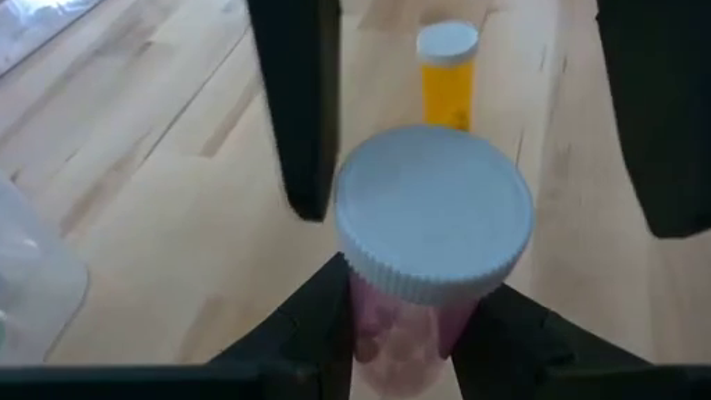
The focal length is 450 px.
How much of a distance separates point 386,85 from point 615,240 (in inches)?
6.12

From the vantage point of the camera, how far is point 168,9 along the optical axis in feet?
1.293

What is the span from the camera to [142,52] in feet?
1.160

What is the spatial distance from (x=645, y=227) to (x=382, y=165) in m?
0.176

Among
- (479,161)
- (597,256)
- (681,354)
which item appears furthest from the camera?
(597,256)

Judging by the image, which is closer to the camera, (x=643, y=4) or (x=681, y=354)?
(x=643, y=4)

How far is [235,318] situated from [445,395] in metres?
0.092

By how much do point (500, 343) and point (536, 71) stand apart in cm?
23.3

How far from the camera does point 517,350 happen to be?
65 millimetres

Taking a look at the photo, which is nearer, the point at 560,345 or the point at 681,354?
the point at 560,345

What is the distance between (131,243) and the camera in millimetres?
231

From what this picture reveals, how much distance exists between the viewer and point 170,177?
0.845 ft

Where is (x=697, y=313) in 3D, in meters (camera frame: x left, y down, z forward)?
(-0.127, 0.042, 0.165)

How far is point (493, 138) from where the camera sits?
0.236 metres

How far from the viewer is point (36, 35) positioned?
15.81 inches

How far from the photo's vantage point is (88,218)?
24.7cm

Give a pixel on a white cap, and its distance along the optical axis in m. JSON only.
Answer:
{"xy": [432, 211], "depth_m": 0.057}

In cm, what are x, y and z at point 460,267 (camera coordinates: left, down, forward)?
(-1.2, 0.8, 5.3)
